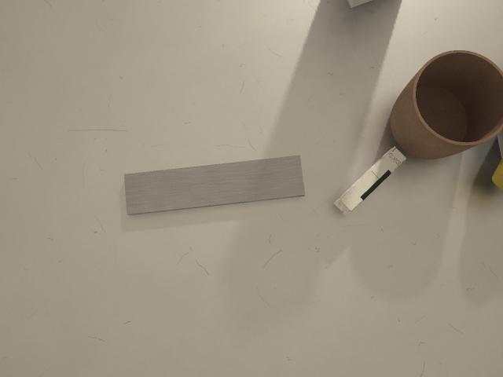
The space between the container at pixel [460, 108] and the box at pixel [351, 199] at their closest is 0.9 cm.
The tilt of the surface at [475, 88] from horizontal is 88°.
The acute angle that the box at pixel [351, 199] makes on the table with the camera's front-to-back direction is 46°.
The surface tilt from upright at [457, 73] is 2°.
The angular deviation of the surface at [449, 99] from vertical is 90°.
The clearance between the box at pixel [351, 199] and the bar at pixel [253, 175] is 2.1 cm.
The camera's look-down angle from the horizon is 82°.
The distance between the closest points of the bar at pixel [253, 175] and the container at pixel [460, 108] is 6.7 cm.
